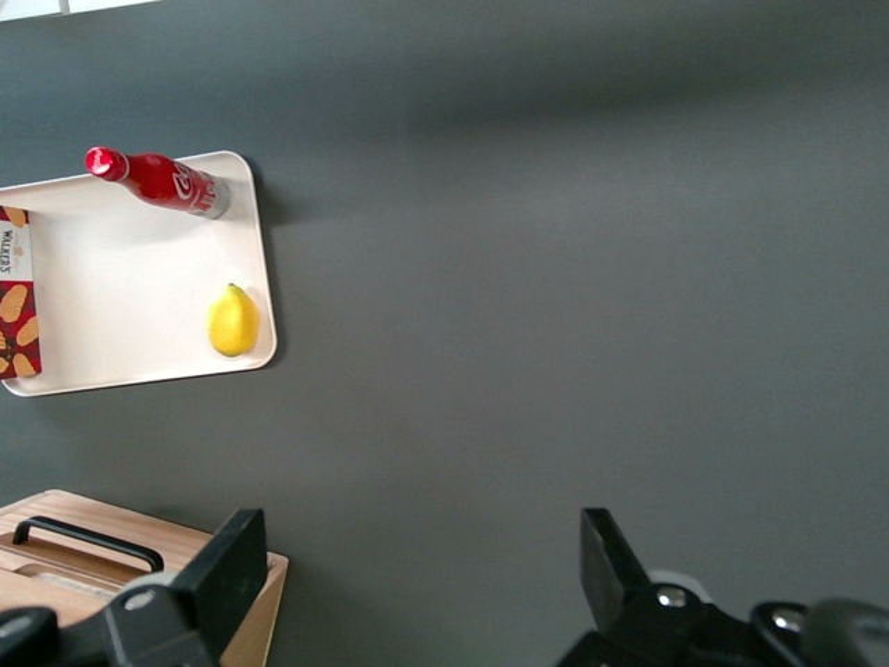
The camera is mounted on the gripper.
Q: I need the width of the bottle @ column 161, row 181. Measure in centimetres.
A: 4.8
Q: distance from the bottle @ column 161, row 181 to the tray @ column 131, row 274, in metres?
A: 0.197
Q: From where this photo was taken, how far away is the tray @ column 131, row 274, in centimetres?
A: 67.1
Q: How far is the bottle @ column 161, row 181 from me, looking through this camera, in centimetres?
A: 53.1
